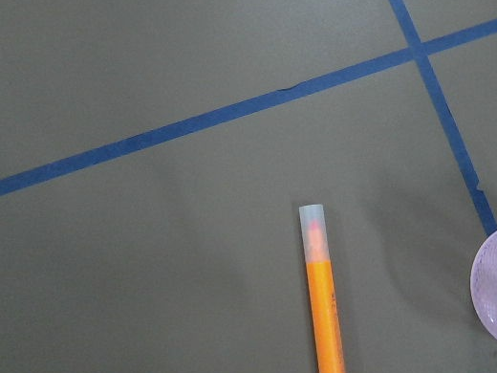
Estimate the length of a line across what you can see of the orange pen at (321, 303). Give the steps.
Physical size ≈ 1.6 cm
Opposite edges: (310, 305), (336, 302)
Size in the image = √((336 − 310)² + (305 − 302)²) = 26 px
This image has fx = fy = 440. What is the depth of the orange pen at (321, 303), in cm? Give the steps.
Depth = focal length × physical size ÷ size in the image = 440 × 1.6 ÷ 26 = 27.1 cm
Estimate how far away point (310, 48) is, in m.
0.307
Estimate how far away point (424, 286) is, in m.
0.288
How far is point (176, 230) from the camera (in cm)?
28.1
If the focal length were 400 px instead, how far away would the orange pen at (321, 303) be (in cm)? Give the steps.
Depth = focal length × physical size ÷ size in the image = 400 × 1.6 ÷ 26 = 24.6 cm
